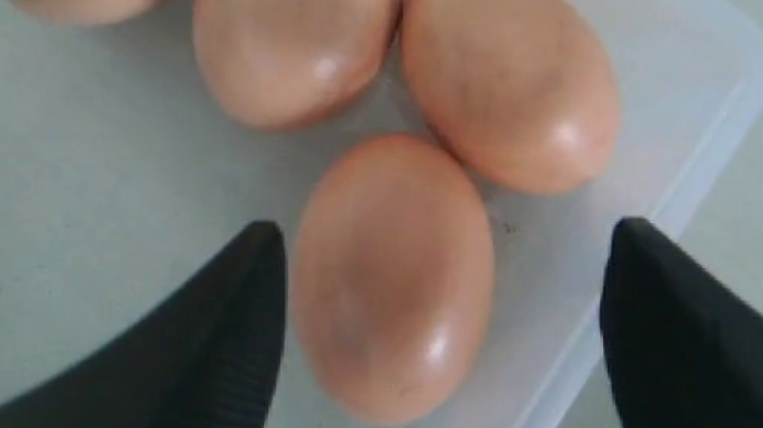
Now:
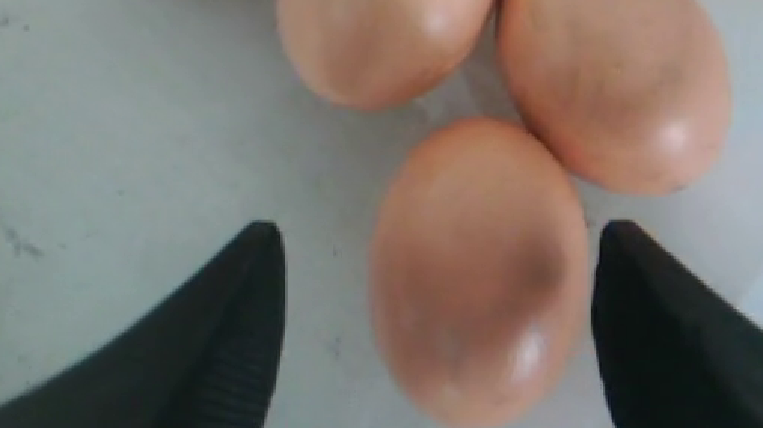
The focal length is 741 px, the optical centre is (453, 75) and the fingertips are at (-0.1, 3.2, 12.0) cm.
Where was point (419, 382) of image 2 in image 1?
[340, 377]
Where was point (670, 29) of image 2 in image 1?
[554, 41]
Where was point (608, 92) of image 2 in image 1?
[498, 102]
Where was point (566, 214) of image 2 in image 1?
[470, 216]
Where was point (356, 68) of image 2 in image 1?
[270, 95]
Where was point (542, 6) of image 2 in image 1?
[434, 29]
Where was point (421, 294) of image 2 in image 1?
[338, 296]
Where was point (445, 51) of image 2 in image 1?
[349, 76]
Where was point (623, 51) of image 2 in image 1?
[509, 64]
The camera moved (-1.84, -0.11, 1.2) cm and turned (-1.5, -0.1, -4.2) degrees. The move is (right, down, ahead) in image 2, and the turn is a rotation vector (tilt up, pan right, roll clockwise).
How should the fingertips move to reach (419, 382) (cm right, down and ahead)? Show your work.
In image 1: (340, 377)
Lens distortion: small
With the camera's turn undone = (340, 377) rotated by (1.5, 0.1, 4.2) degrees = (322, 346)
Parallax in x = 322 - 419 = -97 px
Pixels from centre = 322 - 453 = -131 px
Depth = (focal length * move right - pixels from centre * move ahead) / parallax = (741 * (-1.84) - (-131) * 1.2) / (-97) = (-1363.44 - (-157.2)) / (-97) = -1206.24 / (-97) = 12.4 cm
Right of the camera = (x - centre x) * depth / focal length = (419 - 453) * 12.4 / 741 = -0.6 cm
Down from the camera = (y - centre y) * depth / focal length = (382 - 75) * 12.4 / 741 = 5.1 cm
From the fingertips = (right, down, depth) - fingertips = (-0.6, 5.1, 12.4) - (-0.1, 3.2, 12.0) = (-0.5, 1.9, 0.4) cm
If I closed now, would that point be between the fingertips? no
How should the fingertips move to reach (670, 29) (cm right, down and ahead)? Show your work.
In image 1: (554, 41)
Lens distortion: small
With the camera's turn undone = (554, 41) rotated by (1.5, 0.1, 4.2) degrees = (558, 29)
Parallax in x = 558 - 670 = -112 px
Pixels from centre = 558 - 453 = 105 px
Depth = (focal length * move right - pixels from centre * move ahead) / parallax = (741 * (-1.84) - 105 * 1.2) / (-112) = (-1363.44 - 126) / (-112) = -1489.44 / (-112) = 13.3 cm
Right of the camera = (x - centre x) * depth / focal length = (670 - 453) * 13.3 / 741 = 3.9 cm
Down from the camera = (y - centre y) * depth / focal length = (29 - 75) * 13.3 / 741 = -0.8 cm
From the fingertips = (right, down, depth) - fingertips = (3.9, -0.8, 13.3) - (-0.1, 3.2, 12.0) = (4.0, -4.0, 1.3) cm
If I closed now, would that point be between the fingertips? no
